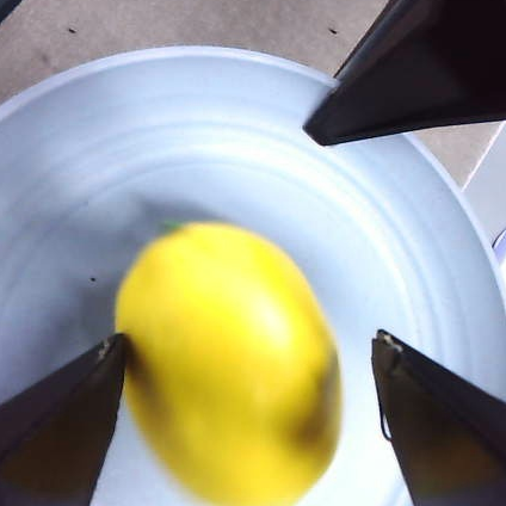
Input: Determine how far the end effector tips are from the lemon.
Output: about 1.2 cm
Input: How far are the tips of the gripper jaws from the plate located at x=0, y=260?
Output: about 8.7 cm
